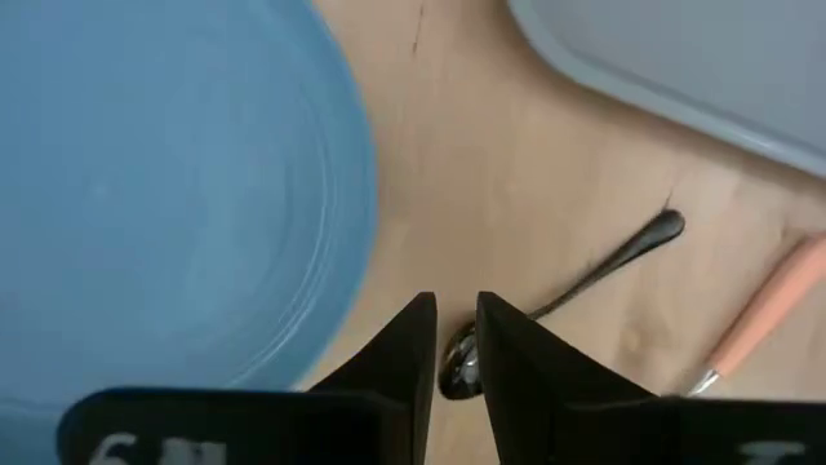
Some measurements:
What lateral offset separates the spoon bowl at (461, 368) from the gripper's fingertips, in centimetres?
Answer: 1.4cm right
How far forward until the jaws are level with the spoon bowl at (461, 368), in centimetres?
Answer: about 9.4cm
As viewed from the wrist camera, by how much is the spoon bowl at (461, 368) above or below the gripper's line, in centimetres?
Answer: 9.0cm down
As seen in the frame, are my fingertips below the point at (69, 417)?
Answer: no
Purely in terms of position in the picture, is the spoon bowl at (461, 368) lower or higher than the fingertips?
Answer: lower
